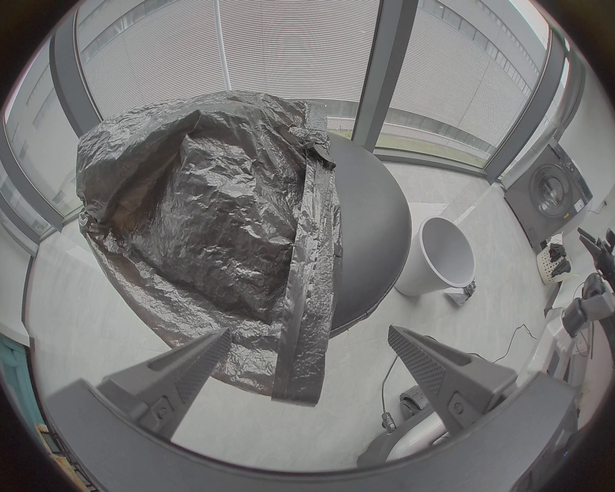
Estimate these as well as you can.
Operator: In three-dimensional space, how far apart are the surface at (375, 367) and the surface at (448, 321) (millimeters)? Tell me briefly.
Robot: Estimated: 359 millimetres.
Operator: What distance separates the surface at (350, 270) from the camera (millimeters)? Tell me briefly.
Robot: Approximately 130 millimetres.
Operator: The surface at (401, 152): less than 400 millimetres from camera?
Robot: No.
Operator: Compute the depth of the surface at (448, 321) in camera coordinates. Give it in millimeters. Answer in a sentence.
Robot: The camera is 500 millimetres from the surface at (448, 321).
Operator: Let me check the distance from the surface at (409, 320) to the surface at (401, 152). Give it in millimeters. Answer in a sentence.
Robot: My estimate is 1024 millimetres.
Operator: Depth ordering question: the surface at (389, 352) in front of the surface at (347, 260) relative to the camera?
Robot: No.
